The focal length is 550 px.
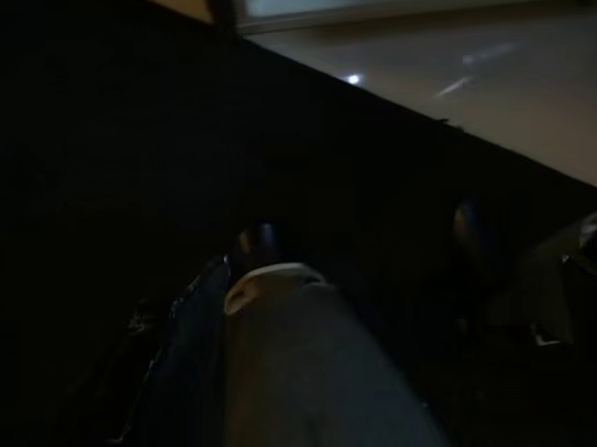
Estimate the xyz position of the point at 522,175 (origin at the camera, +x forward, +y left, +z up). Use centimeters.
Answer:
(65.6, -27.6, 6.0)

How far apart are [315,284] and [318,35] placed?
0.439 metres

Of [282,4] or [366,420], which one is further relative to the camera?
[282,4]

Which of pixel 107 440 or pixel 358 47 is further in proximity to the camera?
pixel 358 47

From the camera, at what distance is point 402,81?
655 mm

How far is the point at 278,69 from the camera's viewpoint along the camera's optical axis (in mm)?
631

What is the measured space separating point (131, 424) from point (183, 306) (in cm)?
2.3

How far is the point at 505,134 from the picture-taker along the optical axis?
2.197 feet

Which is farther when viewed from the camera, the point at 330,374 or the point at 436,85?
the point at 436,85

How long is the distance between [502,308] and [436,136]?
217mm

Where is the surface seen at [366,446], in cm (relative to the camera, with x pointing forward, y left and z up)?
(12.8, -1.6, -5.2)

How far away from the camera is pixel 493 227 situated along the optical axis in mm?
639

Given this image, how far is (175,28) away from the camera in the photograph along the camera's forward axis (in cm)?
62.3

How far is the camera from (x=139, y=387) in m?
0.074

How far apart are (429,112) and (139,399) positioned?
635 mm

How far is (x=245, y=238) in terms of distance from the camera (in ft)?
2.088

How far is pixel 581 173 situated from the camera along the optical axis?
67.9 cm
